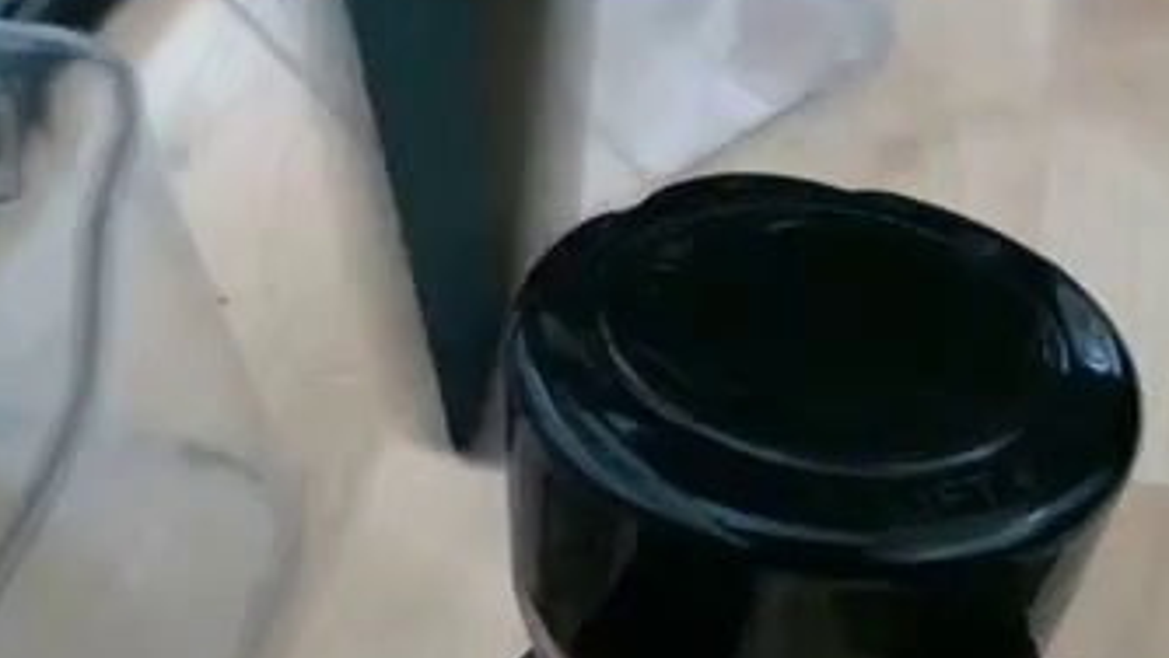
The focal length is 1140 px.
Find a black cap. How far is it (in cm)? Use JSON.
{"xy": [827, 407], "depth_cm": 7.2}
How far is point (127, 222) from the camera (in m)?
0.315
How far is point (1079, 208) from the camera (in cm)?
28.1
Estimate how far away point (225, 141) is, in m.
0.330
